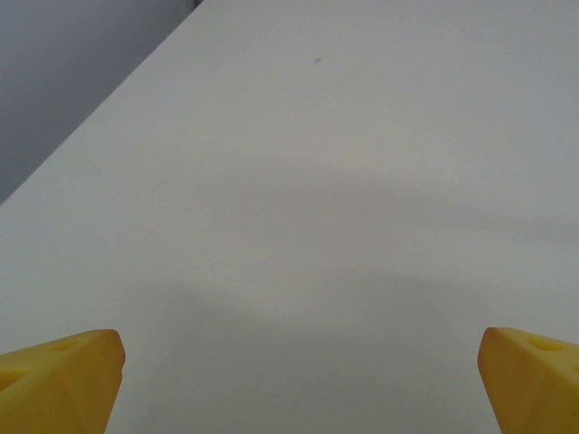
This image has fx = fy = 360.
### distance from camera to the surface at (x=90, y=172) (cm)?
22.6 cm or so.

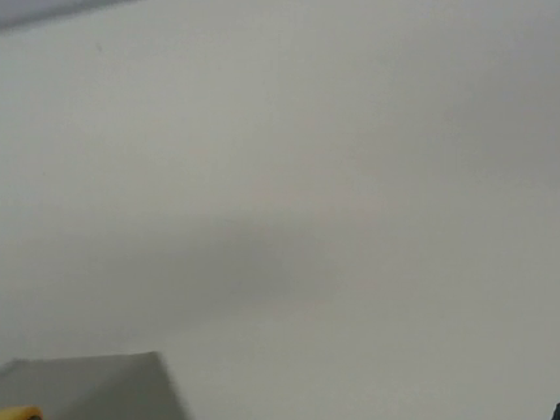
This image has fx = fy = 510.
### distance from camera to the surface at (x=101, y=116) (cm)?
48.2 cm or so.

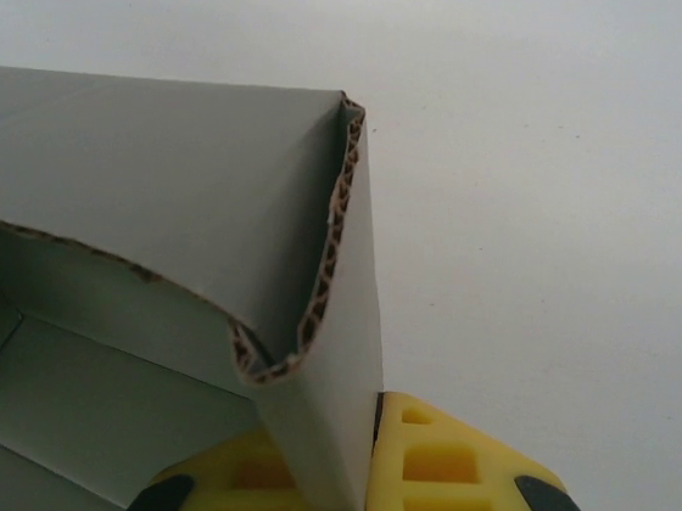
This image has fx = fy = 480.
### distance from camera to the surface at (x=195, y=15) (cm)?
24.0 cm or so.

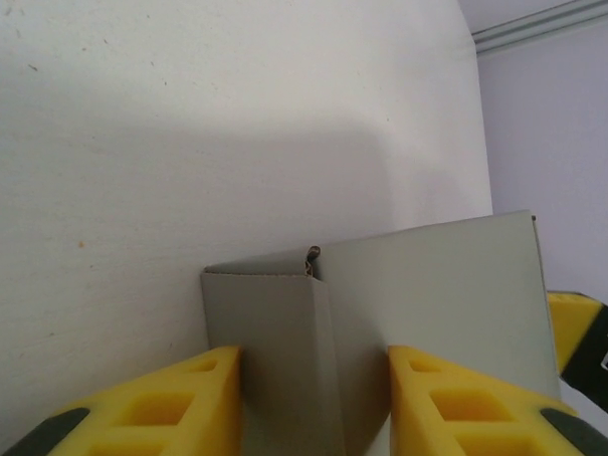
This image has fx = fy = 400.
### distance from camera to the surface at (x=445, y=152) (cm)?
40.6 cm or so.

